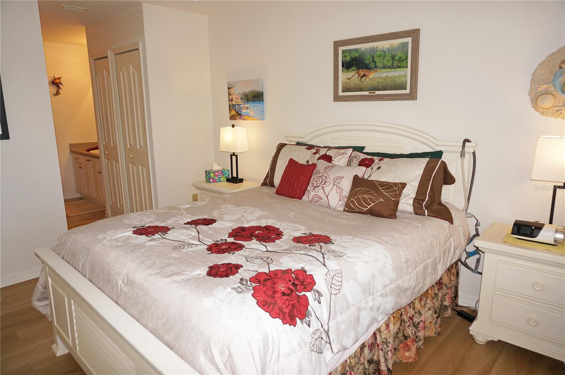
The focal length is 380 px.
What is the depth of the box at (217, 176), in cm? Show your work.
Edges: (205, 176), (229, 174)
Real span ≈ 26.1 cm
Apparent span = √((229 - 205)² + (176 - 174)²) = 24 px
Depth = focal length × real span / apparent span = 380 × 26.1 / 24 = 413.2 cm
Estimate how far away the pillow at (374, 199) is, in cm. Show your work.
Edges: (349, 193), (399, 201)
Real span ≈ 33.4 cm
Apparent span = √((399 - 349)² + (201 - 193)²) = 51 px
Depth = focal length × real span / apparent span = 380 × 33.4 / 51 = 248.9 cm
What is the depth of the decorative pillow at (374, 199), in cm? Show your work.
Edges: (349, 192), (399, 201)
Real span ≈ 33.4 cm
Apparent span = √((399 - 349)² + (201 - 192)²) = 51 px
Depth = focal length × real span / apparent span = 380 × 33.4 / 51 = 248.9 cm
